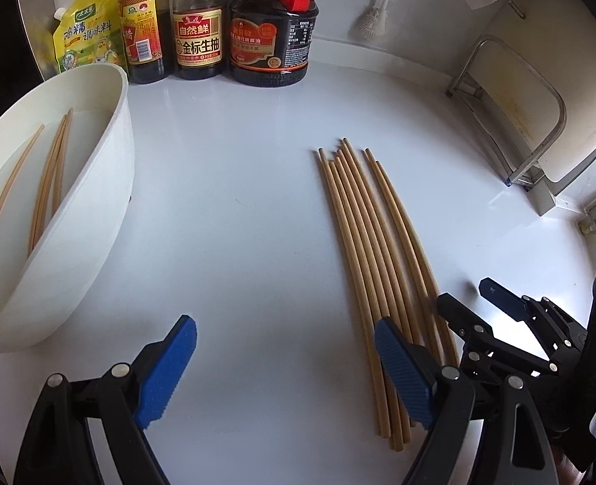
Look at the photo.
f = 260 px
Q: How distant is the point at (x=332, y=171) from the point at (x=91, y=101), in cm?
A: Estimated: 27.2 cm.
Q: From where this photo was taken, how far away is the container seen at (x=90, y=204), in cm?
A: The camera is 10.2 cm from the container seen at (x=90, y=204).
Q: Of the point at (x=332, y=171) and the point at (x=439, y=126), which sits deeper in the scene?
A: The point at (x=439, y=126) is farther.
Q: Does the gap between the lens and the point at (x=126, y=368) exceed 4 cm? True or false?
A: True
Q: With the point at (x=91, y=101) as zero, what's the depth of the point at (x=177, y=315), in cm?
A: -3.1 cm, approximately.
